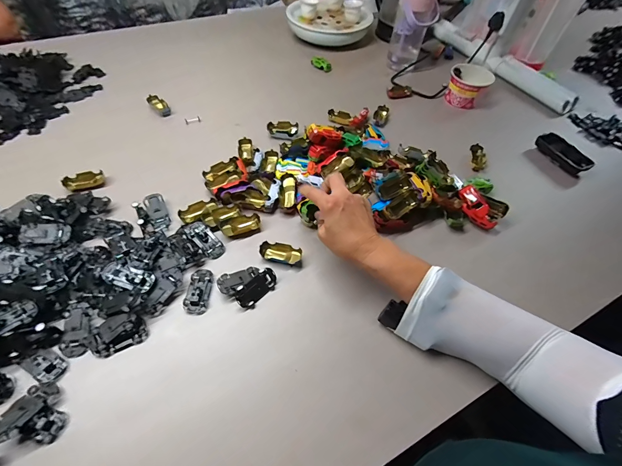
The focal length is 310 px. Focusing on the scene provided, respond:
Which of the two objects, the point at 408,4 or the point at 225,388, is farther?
the point at 408,4

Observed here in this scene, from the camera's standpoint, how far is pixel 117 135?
0.638 meters

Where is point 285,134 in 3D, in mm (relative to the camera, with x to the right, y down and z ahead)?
(-53, -202, 636)

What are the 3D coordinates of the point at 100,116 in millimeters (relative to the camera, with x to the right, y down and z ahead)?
(-451, -247, 657)

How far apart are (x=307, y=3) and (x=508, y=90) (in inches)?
23.31

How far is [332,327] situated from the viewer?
1.373 feet

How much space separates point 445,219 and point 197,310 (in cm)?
41.9

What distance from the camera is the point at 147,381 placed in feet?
1.226

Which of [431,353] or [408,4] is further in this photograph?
[408,4]

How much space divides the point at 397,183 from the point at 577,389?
353 millimetres

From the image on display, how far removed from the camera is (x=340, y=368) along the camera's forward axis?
1.302 feet

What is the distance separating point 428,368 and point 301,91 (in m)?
0.658

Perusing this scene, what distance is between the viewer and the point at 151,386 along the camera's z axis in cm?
37.1

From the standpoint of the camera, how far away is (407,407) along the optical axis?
36.8 cm

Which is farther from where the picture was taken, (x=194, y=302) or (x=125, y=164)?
(x=125, y=164)

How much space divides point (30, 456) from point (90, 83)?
758 millimetres

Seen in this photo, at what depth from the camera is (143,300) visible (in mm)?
413

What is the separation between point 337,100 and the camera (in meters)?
0.741

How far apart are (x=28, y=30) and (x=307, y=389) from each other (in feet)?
7.714

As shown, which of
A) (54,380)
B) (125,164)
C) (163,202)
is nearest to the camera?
(54,380)

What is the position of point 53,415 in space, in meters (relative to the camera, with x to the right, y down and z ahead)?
(-0.284, 0.203, 0.331)

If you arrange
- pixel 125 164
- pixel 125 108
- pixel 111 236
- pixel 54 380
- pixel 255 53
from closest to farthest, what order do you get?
pixel 54 380, pixel 111 236, pixel 125 164, pixel 125 108, pixel 255 53

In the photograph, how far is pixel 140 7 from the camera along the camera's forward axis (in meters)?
1.786
